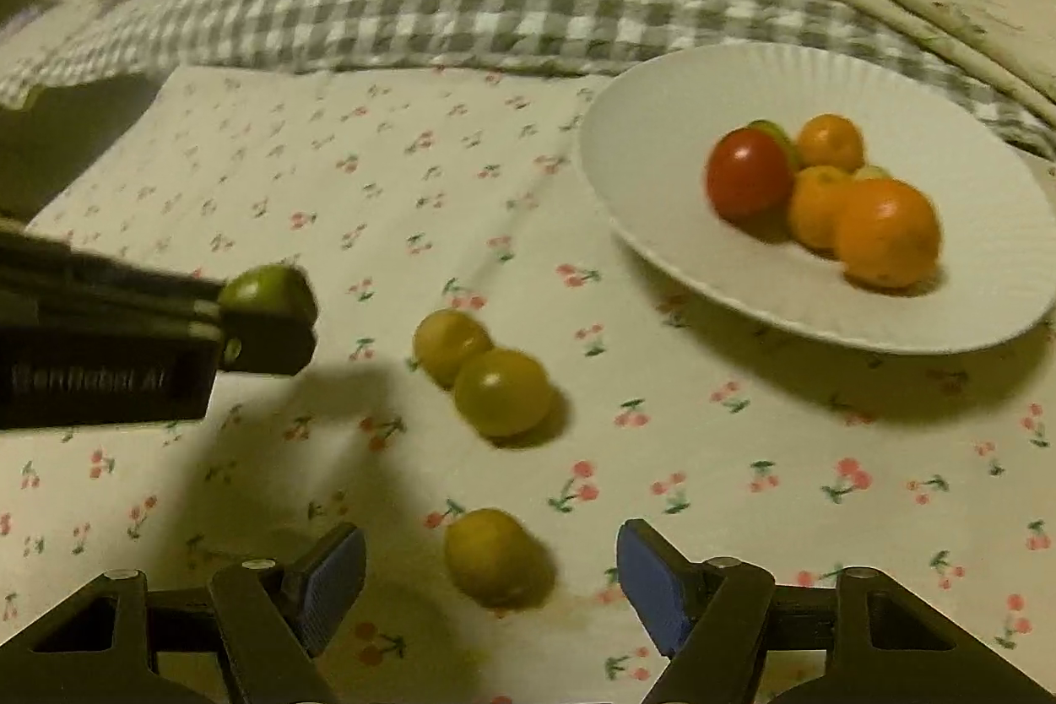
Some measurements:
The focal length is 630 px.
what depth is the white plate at 27.0 cm
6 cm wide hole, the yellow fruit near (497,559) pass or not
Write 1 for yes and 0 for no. 1
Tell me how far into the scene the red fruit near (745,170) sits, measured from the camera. 22.1 cm
